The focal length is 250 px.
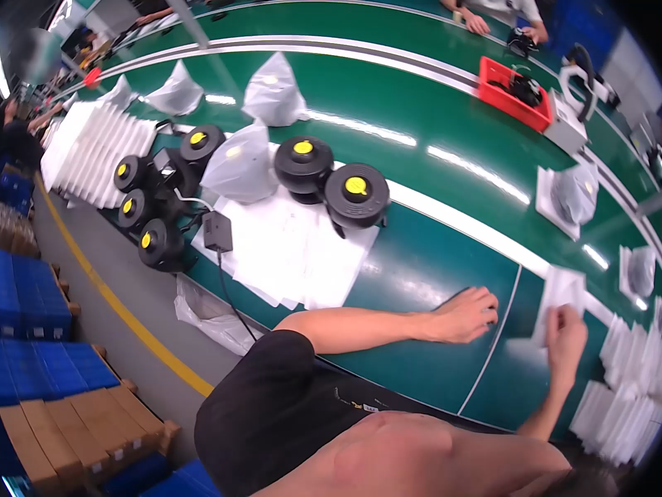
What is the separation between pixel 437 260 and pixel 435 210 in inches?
3.97

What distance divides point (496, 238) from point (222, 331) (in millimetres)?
1014

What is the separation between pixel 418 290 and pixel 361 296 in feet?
0.375

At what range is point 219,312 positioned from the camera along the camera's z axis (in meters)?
1.091

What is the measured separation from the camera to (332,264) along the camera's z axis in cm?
50.2

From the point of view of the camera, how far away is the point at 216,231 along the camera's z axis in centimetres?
48.1

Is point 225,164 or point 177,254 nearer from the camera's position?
point 225,164

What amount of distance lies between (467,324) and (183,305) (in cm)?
107.0

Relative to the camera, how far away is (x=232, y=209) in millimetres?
557

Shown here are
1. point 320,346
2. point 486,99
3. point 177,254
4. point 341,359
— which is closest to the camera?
point 320,346

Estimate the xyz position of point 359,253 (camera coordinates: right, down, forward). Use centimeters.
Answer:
(5.5, 0.9, 49.9)

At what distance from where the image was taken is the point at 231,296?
0.511 meters

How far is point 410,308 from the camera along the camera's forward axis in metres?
0.464

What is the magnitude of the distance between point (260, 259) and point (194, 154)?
28.5 cm

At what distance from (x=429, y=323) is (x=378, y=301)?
0.113 m

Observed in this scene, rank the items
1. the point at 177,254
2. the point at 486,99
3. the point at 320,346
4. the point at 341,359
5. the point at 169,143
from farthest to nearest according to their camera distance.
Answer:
1. the point at 169,143
2. the point at 486,99
3. the point at 177,254
4. the point at 341,359
5. the point at 320,346

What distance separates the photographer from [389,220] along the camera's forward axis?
1.646 feet

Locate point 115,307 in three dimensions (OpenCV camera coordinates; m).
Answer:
(-1.561, 0.425, 1.324)

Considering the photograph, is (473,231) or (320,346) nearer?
(320,346)

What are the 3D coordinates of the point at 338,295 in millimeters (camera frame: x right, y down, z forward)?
(15, 91, 488)

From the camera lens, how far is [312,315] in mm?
418

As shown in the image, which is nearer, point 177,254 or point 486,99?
point 177,254

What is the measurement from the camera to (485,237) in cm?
46.1
